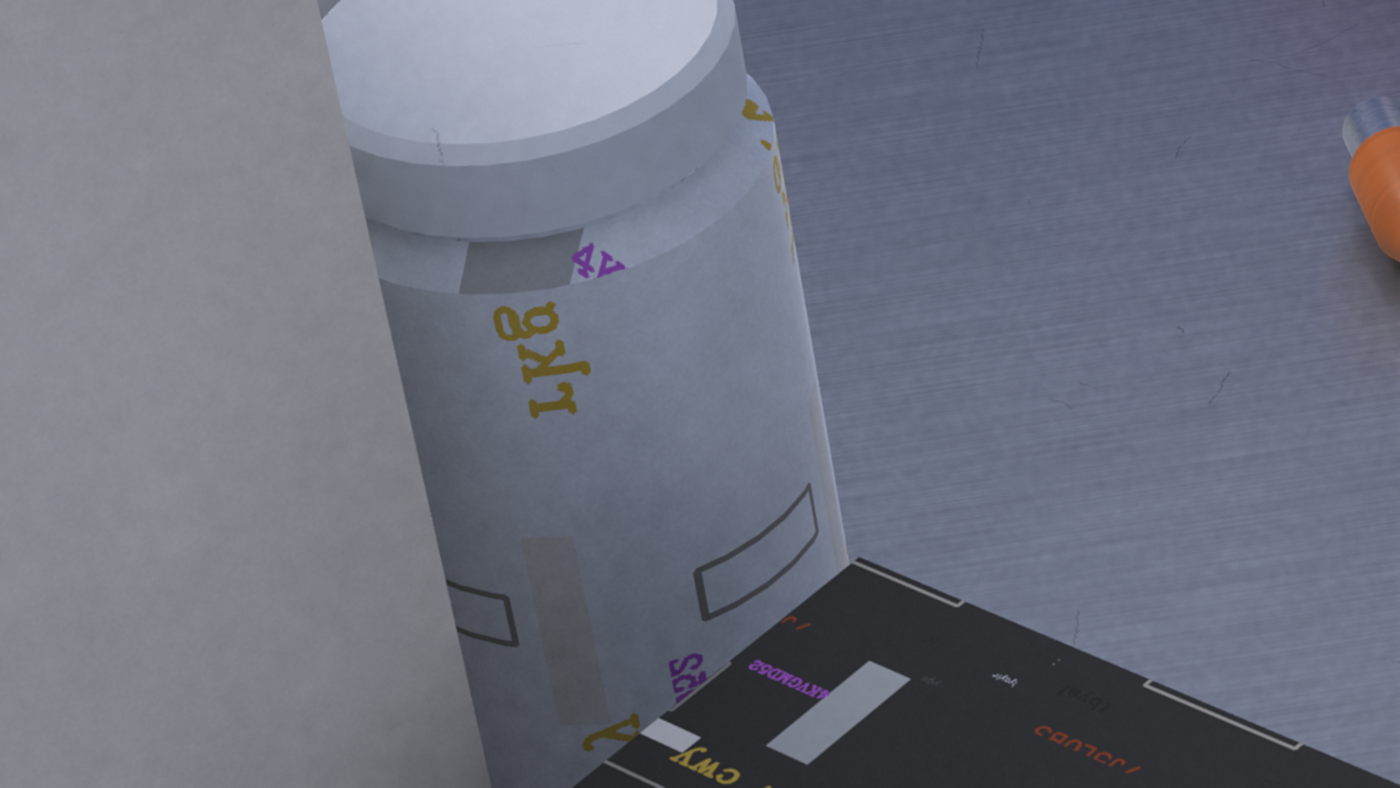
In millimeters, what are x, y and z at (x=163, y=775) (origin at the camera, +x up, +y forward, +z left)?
(-47, 711, 67)

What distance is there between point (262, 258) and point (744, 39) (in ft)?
0.976

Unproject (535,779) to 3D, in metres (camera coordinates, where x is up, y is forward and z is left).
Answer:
(-0.052, 0.778, 0.022)

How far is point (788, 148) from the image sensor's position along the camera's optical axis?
94.1 centimetres

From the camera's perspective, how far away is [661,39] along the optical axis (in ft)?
2.411

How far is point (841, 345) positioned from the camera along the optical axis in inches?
35.13

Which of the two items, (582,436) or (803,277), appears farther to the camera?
(803,277)

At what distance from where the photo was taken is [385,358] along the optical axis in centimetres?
69.8

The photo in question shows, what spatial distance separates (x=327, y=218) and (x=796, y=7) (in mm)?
302

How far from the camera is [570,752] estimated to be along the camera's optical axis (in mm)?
773

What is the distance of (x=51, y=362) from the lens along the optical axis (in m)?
0.675

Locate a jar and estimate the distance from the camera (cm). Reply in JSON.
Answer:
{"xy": [591, 350], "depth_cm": 73.4}

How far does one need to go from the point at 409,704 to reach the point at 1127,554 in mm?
151

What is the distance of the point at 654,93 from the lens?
0.725 meters

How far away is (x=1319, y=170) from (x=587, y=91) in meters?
0.216

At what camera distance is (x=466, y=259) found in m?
0.731

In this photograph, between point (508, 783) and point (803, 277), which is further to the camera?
point (803, 277)
